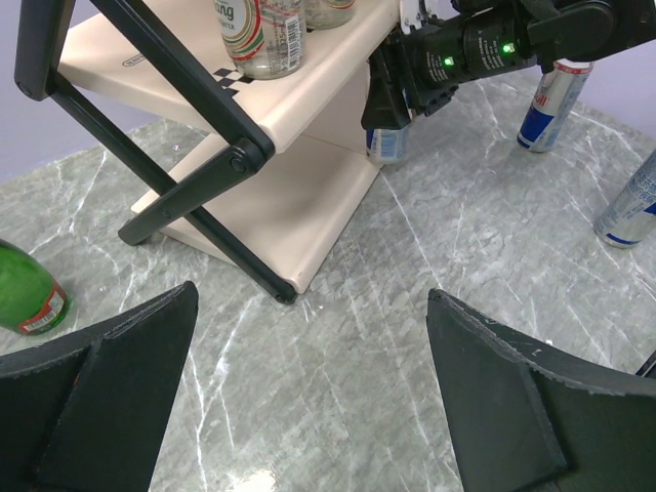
- In a y-up frame laid over the photo, is the y component of the offset vector from the green bottle seen at (33, 299) toward the bottom tier positive or negative? Return JSON.
- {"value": "positive"}
- In image coordinates where x increases rightward, what sign, negative or positive, does the horizontal displacement from the bottom tier to the green bottle seen at (33, 299) have? Return JSON.
- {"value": "negative"}
- Leave the leftmost of the two items and take the other. Which one gets taken, the bottom tier or the green bottle seen at (33, 299)? Return JSON.
- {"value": "the bottom tier"}
- Which of the bottom tier or the green bottle seen at (33, 299) would a wiper moving downward from the image's top border reach sooner? Return JSON.
- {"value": "the bottom tier"}
